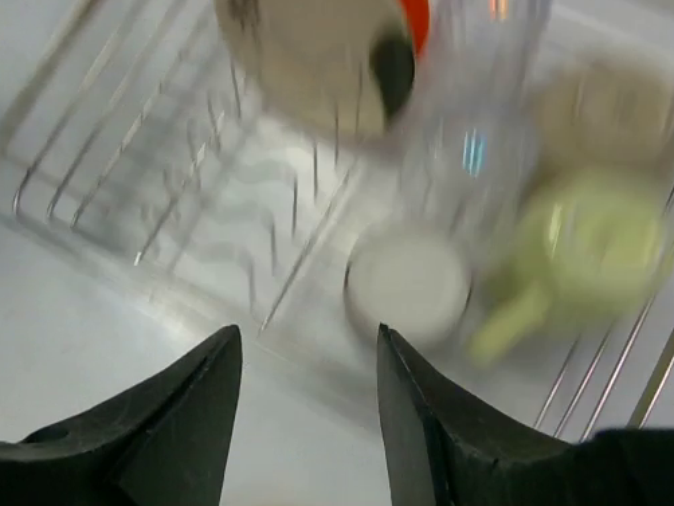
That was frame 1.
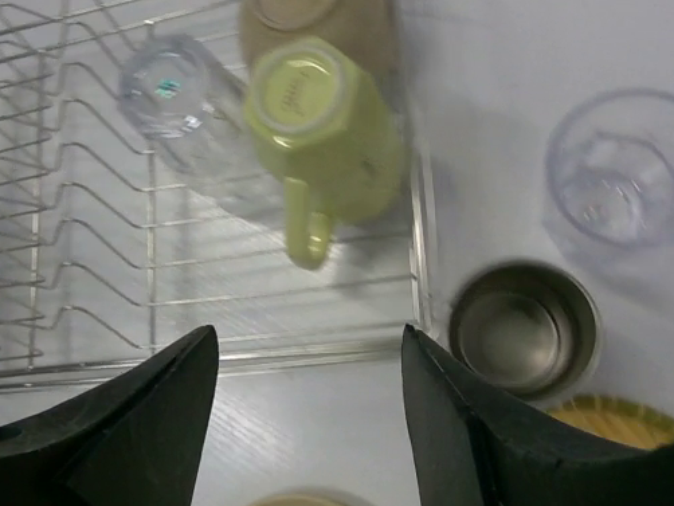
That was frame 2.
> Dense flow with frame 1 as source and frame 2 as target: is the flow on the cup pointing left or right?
Left
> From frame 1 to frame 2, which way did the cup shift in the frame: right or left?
Left
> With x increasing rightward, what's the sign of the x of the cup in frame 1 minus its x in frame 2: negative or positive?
Positive
